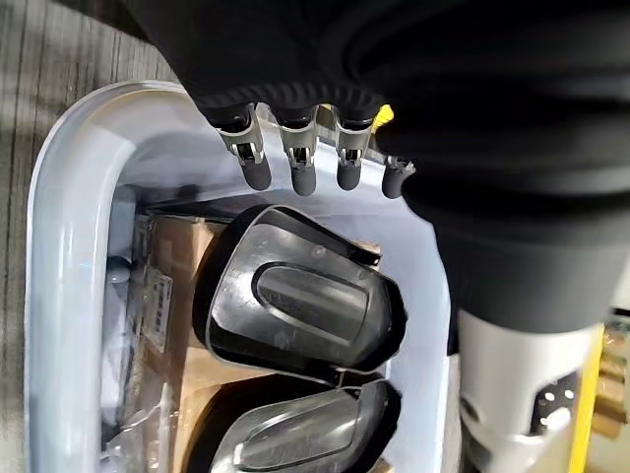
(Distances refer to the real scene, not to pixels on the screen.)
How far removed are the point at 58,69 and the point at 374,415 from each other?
0.70m

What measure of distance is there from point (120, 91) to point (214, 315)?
15.8cm

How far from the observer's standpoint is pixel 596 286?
0.05 meters

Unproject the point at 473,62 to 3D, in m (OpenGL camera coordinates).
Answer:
(0.022, 0.027, -0.044)

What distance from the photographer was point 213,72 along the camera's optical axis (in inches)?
2.88

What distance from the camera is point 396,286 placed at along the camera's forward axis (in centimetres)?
38.7

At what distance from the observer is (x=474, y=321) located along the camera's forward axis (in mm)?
64

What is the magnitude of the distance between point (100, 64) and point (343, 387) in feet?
2.10

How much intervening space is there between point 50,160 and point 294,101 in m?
0.10

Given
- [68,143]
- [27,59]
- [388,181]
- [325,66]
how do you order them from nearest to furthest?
1. [325,66]
2. [68,143]
3. [388,181]
4. [27,59]

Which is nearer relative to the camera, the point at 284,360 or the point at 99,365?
the point at 99,365

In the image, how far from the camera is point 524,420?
0.06 m

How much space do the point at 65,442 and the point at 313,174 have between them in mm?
166

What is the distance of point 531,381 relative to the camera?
0.06 metres

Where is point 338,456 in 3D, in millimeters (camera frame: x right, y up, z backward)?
(19, -240, -367)

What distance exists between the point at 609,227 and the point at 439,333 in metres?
0.40

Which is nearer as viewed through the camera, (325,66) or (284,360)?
(325,66)

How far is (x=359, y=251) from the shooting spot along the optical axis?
0.34 meters

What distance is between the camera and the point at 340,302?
1.118 ft

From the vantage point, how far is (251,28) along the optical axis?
2.31 inches

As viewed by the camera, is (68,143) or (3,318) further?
(3,318)

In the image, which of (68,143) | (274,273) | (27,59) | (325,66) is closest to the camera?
(325,66)

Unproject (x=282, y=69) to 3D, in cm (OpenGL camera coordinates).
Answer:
(-0.9, 4.0, -6.8)
